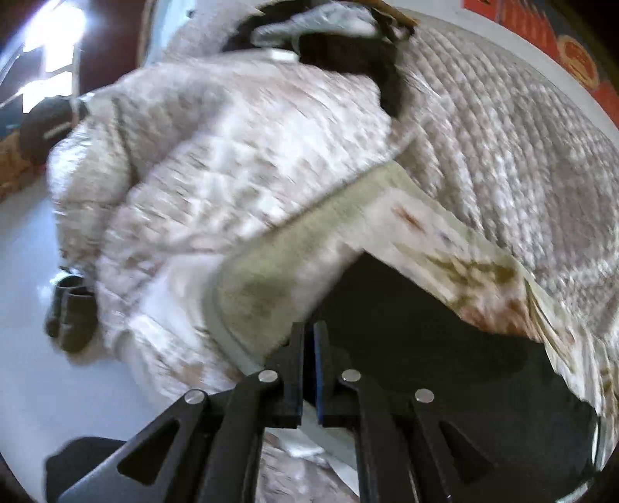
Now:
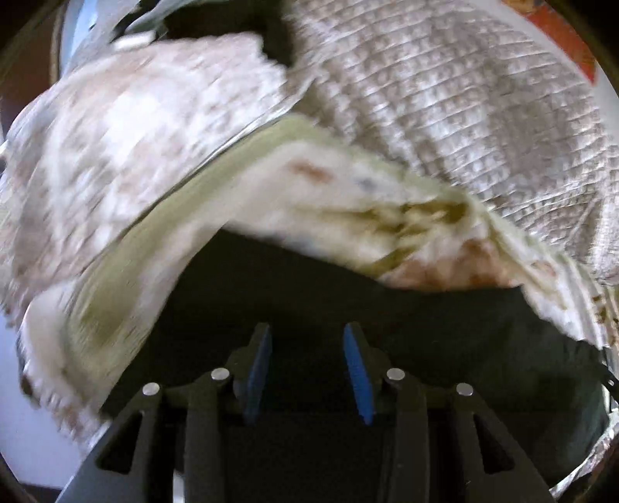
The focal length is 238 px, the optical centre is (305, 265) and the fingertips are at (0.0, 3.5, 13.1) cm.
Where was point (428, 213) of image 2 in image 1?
[486, 272]
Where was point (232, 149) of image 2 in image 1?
[354, 183]
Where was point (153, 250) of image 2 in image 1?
[306, 253]
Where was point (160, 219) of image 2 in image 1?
[308, 228]
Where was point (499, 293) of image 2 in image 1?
[527, 343]
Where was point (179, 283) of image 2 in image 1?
[333, 288]
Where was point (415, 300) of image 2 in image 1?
[475, 333]
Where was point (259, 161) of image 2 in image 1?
[374, 200]
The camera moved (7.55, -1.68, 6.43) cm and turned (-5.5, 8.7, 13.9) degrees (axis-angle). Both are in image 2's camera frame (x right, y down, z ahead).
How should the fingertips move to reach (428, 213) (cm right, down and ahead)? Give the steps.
Same point in image 1: (486, 272)
Lens distortion: too large to triangulate
Estimated depth: about 28.7 cm
Right of the camera: about 16.7 cm
Down from the camera: about -7.0 cm
Offset = (right, down, depth) - fingertips = (16.7, -7.0, 28.7) - (0.0, 3.5, 13.1) = (16.7, -10.5, 15.6) cm
Would closing now pinch that exact spot? no
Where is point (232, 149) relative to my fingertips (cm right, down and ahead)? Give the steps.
Same point in image 1: (354, 183)
Lens distortion: too large to triangulate
Estimated depth: about 25.3 cm
Right of the camera: about -8.9 cm
Down from the camera: about -14.1 cm
Offset = (right, down, depth) - fingertips = (-8.9, -14.1, 25.3) - (0.0, 3.5, 13.1) = (-8.9, -17.6, 12.2) cm
Would closing now pinch that exact spot? no
